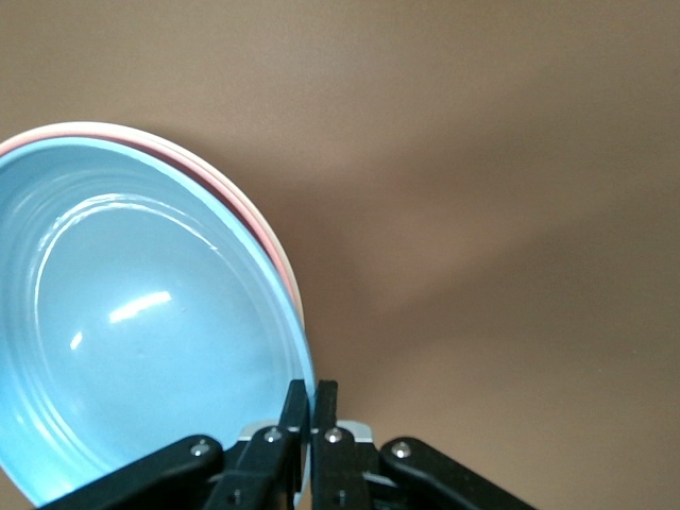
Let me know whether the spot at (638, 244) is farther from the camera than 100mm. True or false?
True
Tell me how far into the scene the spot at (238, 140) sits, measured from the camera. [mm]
205mm
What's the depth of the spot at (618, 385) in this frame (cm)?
22.2cm
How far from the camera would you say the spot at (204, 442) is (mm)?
112mm
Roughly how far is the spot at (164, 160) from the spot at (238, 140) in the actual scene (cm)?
6.4cm
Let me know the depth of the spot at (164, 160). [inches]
5.8in
